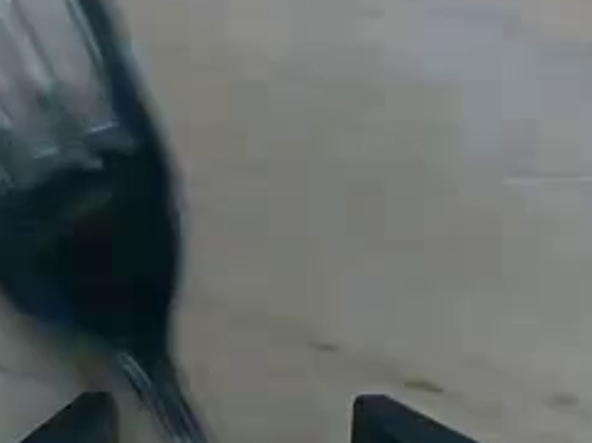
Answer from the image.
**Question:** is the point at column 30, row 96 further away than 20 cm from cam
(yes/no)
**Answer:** no

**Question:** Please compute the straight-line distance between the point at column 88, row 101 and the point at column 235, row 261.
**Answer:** about 2.9 cm

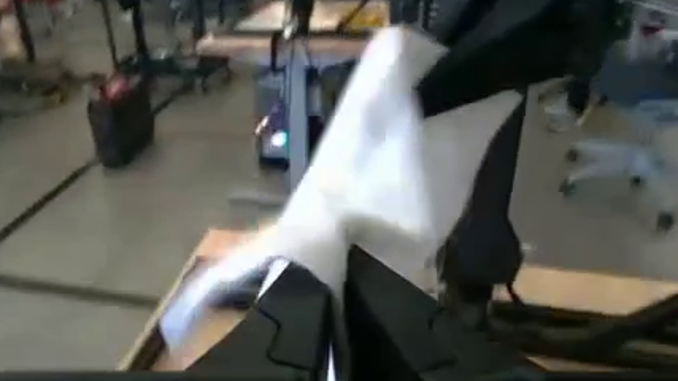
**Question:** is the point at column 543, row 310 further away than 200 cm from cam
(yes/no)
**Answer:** no

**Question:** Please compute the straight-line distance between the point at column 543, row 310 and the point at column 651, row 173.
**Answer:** about 249.4 cm

